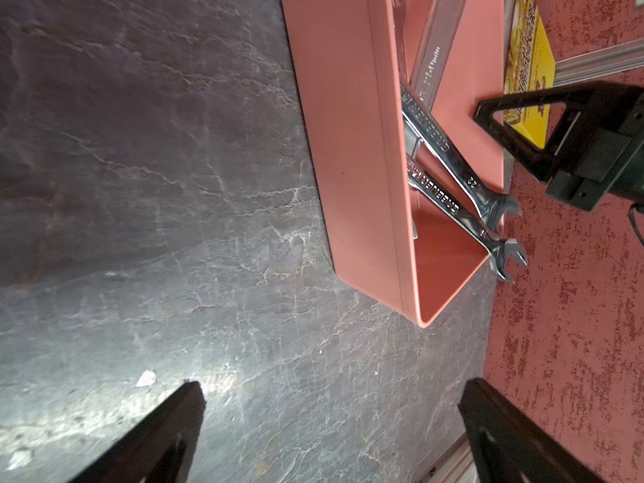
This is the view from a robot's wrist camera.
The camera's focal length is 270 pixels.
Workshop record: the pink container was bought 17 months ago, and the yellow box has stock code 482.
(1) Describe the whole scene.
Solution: A salmon-pink open container holding metal wrenches sits on a dark grey surface with a stone-like pattern. A black gripper-like device on a metal bar and a yellow box are at the upper right, above a mottled reddish area. Two dark, blurred gripper fingers show at the bottom of the view.
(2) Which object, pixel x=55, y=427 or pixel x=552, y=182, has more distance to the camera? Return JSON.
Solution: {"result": "pixel x=552, y=182"}
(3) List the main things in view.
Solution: Pink container, metal wrenches, yellow box, black gripper-like device, grey stone-patterned surface
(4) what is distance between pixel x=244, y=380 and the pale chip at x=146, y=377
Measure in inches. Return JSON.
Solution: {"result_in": 2.4}
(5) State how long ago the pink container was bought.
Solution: The pink container was bought 17 months ago.
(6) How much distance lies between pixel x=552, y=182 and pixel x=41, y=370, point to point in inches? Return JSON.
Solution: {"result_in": 12.3}
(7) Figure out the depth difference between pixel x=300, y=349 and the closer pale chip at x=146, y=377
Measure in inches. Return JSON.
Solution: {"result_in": 2.7}
